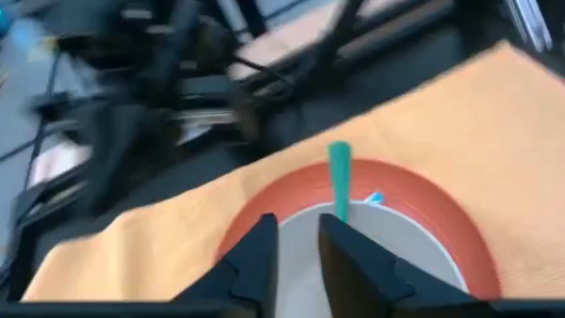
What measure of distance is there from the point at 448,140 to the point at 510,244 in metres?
0.119

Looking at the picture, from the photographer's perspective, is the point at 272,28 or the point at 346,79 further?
the point at 272,28

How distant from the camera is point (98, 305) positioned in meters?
0.034

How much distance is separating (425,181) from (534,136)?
11.8 centimetres

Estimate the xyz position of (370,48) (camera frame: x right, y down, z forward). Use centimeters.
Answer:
(12.0, -15.1, 48.5)

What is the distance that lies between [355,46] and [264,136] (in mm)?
181

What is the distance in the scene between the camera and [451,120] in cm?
37.7

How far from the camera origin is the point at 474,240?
280 mm

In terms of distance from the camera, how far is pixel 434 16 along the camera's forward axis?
477 mm

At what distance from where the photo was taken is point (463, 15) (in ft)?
1.536

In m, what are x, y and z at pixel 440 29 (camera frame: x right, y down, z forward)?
(0.208, -0.171, 0.468)

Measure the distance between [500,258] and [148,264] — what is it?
359 millimetres

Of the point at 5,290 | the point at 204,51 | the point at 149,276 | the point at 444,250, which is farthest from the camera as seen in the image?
the point at 5,290

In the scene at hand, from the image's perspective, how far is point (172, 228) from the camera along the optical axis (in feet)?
1.390

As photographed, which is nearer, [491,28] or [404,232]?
[404,232]

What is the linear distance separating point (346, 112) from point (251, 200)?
16.9cm

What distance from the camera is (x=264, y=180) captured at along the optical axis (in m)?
0.416

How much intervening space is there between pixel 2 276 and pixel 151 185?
24.0 centimetres

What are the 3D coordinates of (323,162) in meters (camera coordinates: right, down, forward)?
(0.043, 0.004, 0.366)

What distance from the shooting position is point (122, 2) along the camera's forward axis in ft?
0.701

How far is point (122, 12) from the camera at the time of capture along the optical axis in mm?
213

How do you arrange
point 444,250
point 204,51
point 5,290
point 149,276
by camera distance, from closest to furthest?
point 444,250 < point 204,51 < point 149,276 < point 5,290

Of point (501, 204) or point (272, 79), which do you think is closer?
point (501, 204)
